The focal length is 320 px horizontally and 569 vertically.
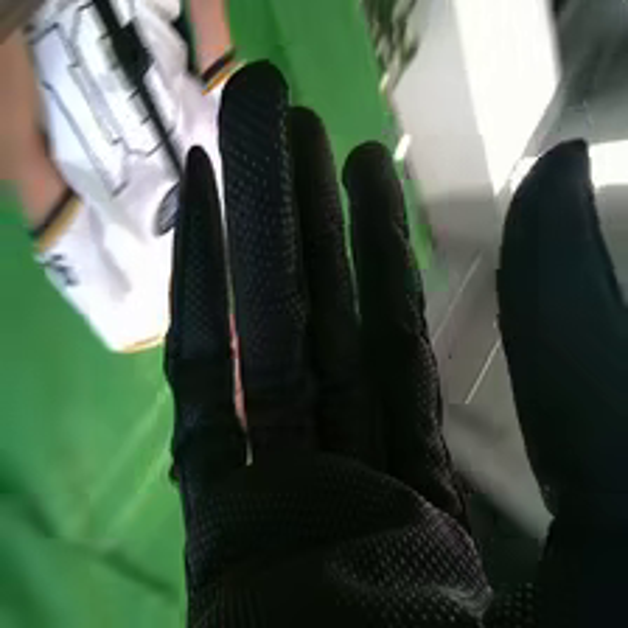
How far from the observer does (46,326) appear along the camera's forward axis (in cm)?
103.2

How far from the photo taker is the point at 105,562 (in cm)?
115.4

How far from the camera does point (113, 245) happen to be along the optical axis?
68.5cm

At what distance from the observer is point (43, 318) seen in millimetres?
1026

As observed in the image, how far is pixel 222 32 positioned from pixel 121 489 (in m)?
0.984

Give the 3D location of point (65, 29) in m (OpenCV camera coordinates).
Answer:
(-0.454, -0.287, 0.568)

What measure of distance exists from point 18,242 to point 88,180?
22.57 inches

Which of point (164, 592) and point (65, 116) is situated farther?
point (164, 592)

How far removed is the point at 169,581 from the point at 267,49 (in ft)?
4.103

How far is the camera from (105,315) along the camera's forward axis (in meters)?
0.716

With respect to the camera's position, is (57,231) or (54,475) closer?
(57,231)

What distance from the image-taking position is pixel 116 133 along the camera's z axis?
2.100ft

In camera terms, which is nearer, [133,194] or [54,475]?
[133,194]

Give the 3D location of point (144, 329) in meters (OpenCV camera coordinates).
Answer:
(-0.419, 0.024, 0.764)

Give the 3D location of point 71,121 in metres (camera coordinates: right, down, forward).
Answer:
(-0.474, -0.206, 0.605)

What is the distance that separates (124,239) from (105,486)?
0.726 meters

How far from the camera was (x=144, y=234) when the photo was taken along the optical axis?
70.3cm

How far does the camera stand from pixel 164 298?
30.08 inches

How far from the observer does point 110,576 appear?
116.3 centimetres

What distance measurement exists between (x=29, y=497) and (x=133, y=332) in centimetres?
67.4

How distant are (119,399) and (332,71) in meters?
1.113
